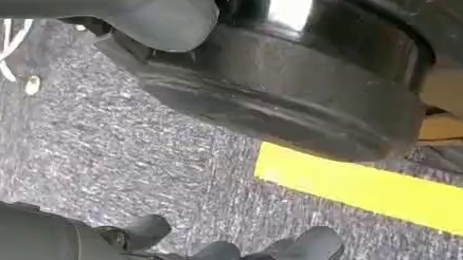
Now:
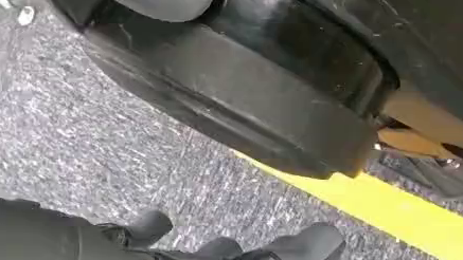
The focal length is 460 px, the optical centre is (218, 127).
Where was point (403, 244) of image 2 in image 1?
[446, 235]
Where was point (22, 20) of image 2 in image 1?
[29, 90]
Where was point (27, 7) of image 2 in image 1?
[32, 77]
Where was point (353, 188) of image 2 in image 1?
[384, 189]
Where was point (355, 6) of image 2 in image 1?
out of view
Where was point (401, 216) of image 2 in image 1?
[438, 207]
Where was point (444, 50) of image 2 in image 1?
out of view
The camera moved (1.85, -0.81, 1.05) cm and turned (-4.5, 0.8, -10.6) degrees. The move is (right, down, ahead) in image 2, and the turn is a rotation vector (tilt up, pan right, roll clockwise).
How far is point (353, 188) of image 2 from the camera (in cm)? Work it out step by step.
Same point in image 1: (384, 189)
Lens distortion: small
With the camera's turn undone = (384, 189) rotated by (4.5, -0.8, 10.6) degrees = (365, 181)
Disparity in x = 365 - 353 = 12 px
Pixels from centre = 365 - 218 = 147 px
Depth = (focal length * move right - pixels from centre * move ahead) / disparity = (460 * 1.85 - 147 * 1.05) / 12 = (851 - 154.35) / 12 = 696.65 / 12 = 58.1 cm
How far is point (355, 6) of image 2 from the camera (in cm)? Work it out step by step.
Same point in image 1: out of view, so can't triangulate
Depth by eye ~ 11.3 cm
